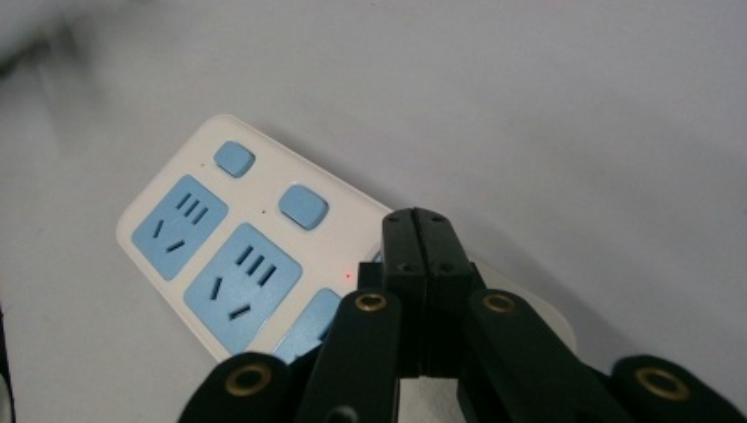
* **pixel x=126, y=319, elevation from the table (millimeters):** 0
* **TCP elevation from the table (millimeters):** 30
